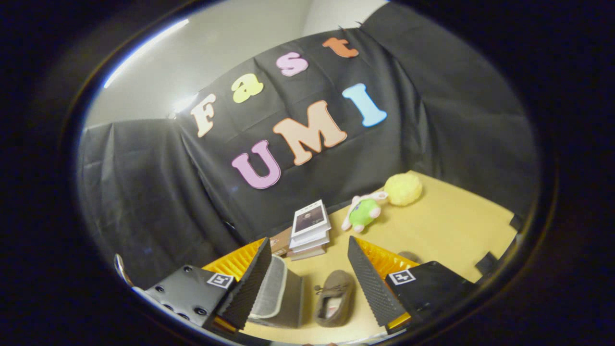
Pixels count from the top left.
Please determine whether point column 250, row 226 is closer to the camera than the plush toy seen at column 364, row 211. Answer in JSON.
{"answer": false}
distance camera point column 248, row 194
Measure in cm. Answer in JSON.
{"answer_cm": 107.5}
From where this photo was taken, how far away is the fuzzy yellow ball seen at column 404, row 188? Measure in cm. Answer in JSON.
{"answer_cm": 55.6}
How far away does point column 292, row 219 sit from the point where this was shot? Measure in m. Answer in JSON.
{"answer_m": 1.103}
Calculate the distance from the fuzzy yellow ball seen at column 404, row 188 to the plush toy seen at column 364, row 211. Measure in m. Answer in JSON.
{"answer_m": 0.199}
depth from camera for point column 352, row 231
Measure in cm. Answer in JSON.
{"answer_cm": 62.8}
